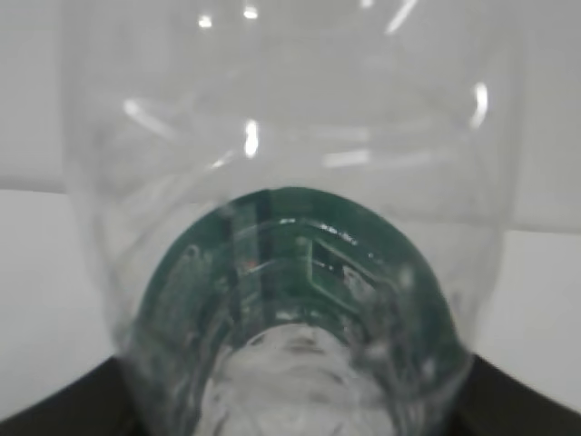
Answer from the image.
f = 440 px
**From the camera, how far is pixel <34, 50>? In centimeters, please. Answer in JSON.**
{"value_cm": 51.0}

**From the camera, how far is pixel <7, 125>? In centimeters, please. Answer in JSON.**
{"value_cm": 56.7}

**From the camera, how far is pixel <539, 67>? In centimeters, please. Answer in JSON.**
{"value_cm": 43.1}

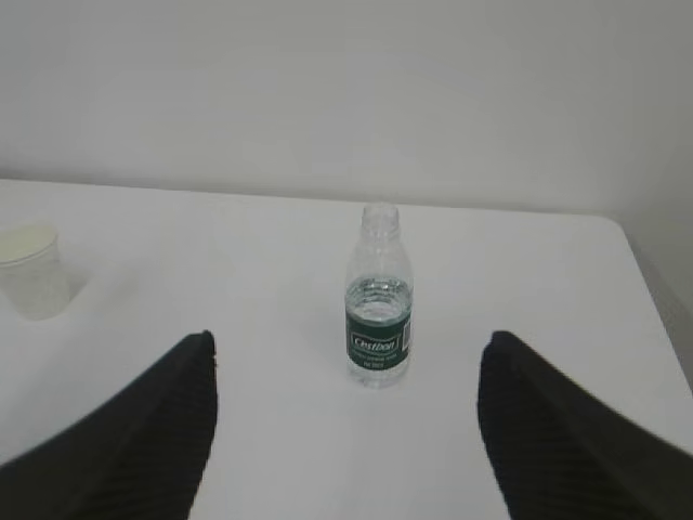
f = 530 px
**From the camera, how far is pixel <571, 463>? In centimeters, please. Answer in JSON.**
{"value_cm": 8.0}

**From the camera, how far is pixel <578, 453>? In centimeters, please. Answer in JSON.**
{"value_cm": 7.8}

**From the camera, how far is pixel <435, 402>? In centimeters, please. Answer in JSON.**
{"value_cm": 48.4}

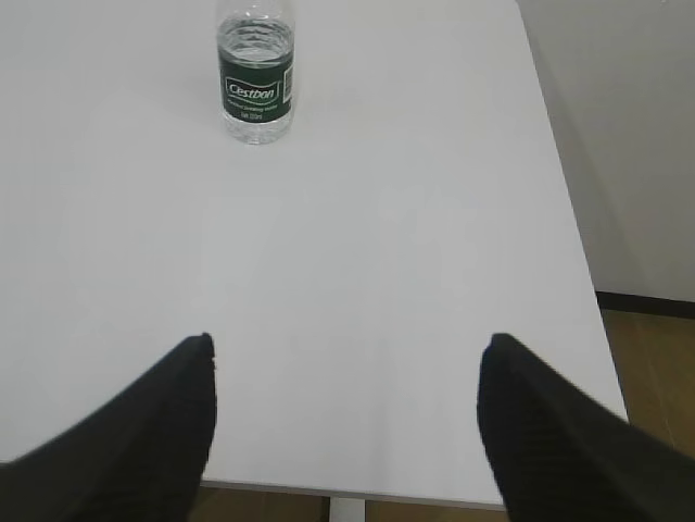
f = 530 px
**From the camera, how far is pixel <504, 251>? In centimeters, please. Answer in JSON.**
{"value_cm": 43.3}

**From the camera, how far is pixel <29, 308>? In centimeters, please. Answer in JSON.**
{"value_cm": 35.4}

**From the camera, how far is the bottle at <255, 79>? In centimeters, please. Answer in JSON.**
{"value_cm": 41.7}

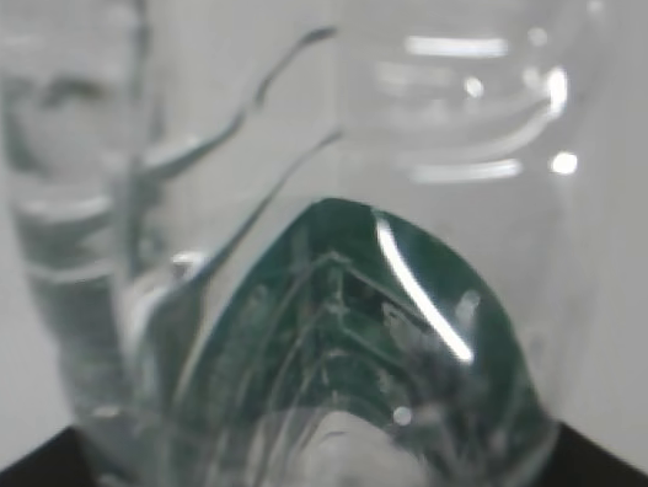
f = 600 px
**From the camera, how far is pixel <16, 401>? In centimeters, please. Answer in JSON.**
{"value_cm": 34.4}

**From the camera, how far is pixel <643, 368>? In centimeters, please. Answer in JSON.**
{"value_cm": 29.0}

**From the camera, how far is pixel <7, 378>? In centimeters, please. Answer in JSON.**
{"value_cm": 34.4}

